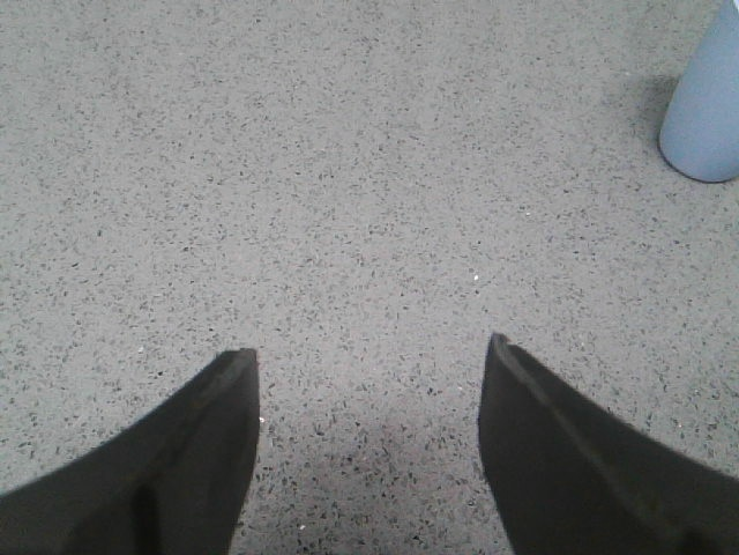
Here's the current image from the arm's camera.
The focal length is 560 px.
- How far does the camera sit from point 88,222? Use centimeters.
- Roughly 31.7 cm.
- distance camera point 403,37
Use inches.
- 16.2 in from the camera.
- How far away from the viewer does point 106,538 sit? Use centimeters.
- That's 6.3 cm.
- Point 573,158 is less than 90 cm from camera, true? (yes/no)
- Yes.
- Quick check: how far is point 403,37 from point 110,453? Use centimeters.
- 38.5 cm or so.
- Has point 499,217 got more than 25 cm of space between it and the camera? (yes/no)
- Yes.
